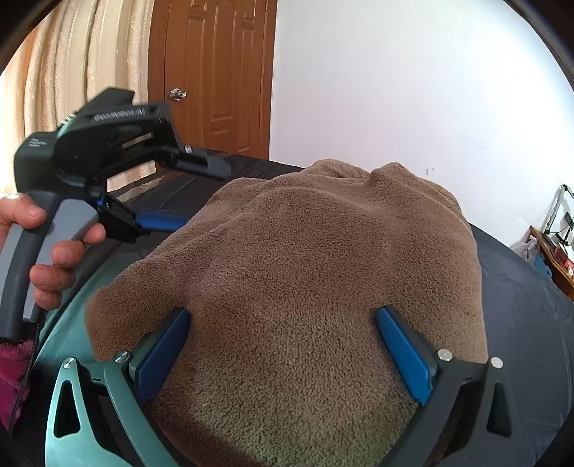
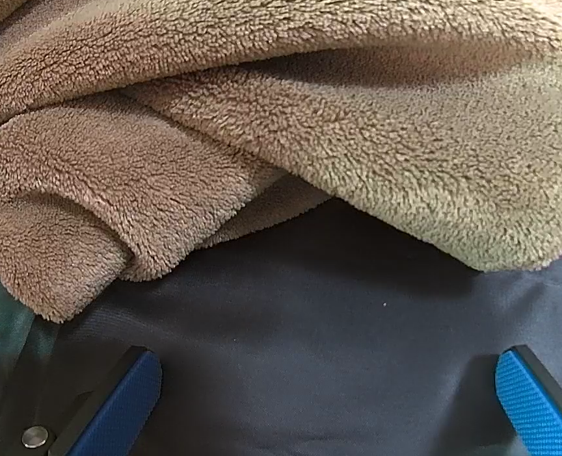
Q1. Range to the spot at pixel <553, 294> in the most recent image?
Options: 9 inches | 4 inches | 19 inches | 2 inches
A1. 4 inches

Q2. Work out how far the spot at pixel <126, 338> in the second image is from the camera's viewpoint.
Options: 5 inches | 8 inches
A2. 5 inches

